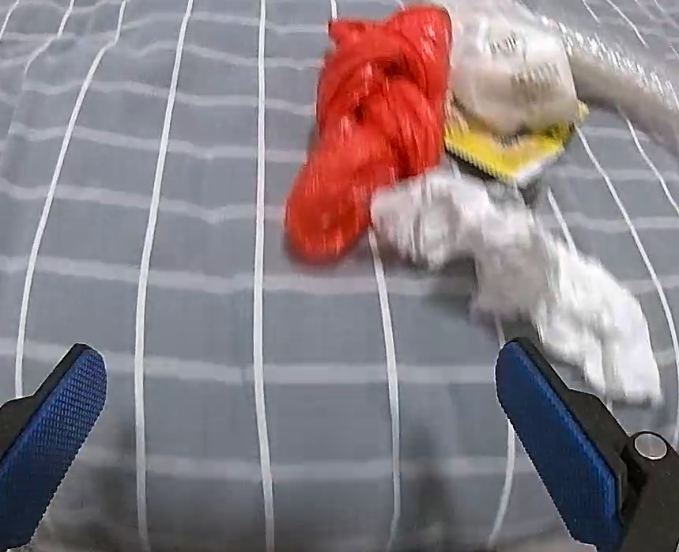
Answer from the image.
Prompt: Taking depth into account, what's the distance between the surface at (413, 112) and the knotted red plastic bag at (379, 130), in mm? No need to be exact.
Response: 17 mm

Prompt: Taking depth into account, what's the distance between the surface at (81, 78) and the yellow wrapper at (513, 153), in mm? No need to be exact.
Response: 239 mm

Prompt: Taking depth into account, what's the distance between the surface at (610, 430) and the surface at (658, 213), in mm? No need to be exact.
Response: 219 mm

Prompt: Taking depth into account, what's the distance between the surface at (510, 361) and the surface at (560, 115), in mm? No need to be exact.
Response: 190 mm

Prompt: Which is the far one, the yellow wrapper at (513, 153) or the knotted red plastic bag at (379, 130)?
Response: The yellow wrapper

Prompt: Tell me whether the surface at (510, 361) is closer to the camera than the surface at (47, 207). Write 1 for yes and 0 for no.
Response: 1

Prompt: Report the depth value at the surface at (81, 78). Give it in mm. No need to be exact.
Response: 225 mm

